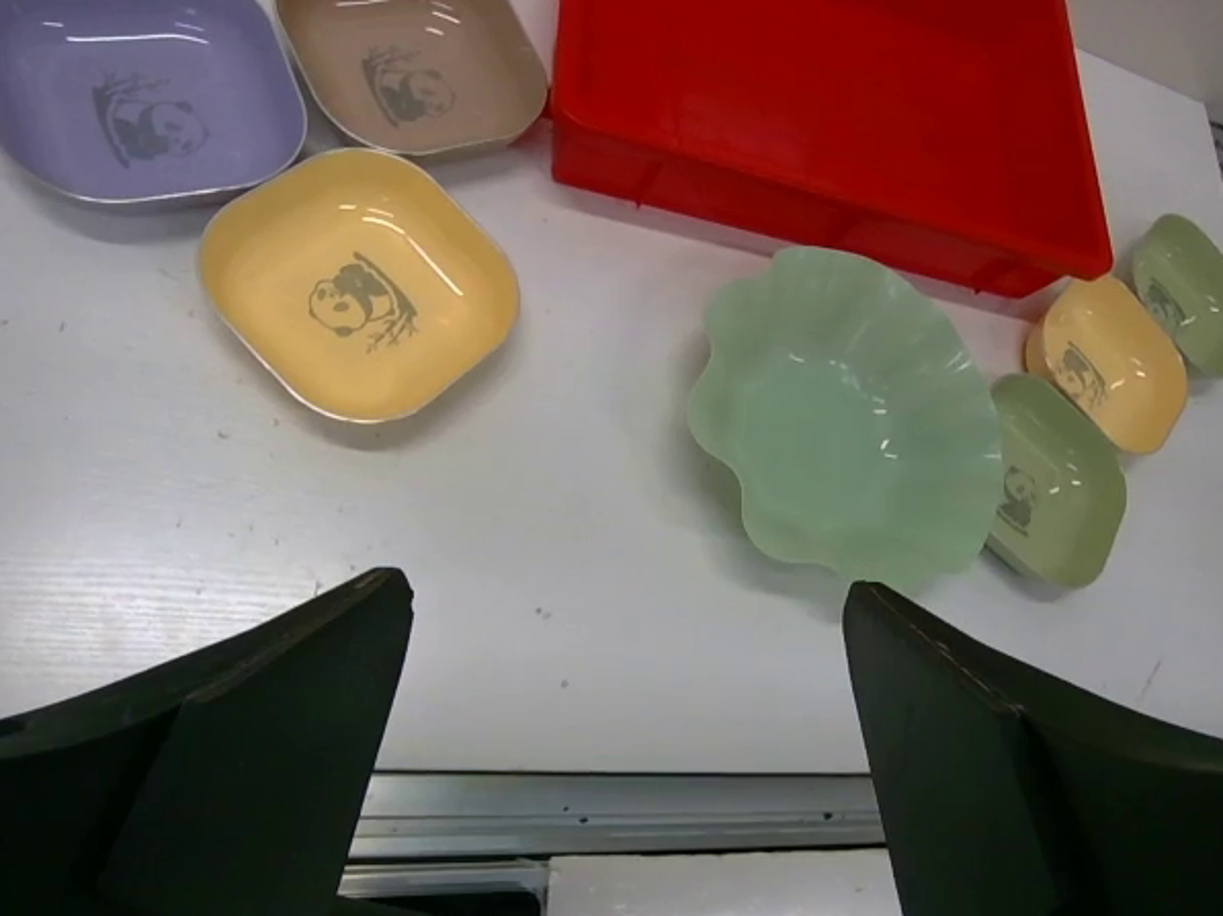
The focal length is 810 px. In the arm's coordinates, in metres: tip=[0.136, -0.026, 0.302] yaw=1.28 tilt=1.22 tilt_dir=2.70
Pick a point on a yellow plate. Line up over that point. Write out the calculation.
Yellow plate: pixel (349, 271)
Where the gripper would land: (425, 692)
Error right in the image ≈ -0.065 m
Error up in the image ≈ 0.227 m
Image right, in the arm's axes = (cos(yaw), sin(yaw)) = (cos(1.28), sin(1.28)) = (0.287, 0.958)
Image up, in the arm's axes = (-sin(yaw), cos(yaw)) = (-0.958, 0.287)
Move = error right * image right + error up * image up = -0.065 * (0.287, 0.958) + 0.227 * (-0.958, 0.287) = (-0.236, 0.003) m
Goal = tip + move = (0.136, -0.026) + (-0.236, 0.003) = (-0.100, -0.023) m
Distance to move = sqrt((-0.236)^2 + 0.003^2) = 0.236 m
Lined up to begin with (within 0.02 m)? 0.236 >= 0.02, so no
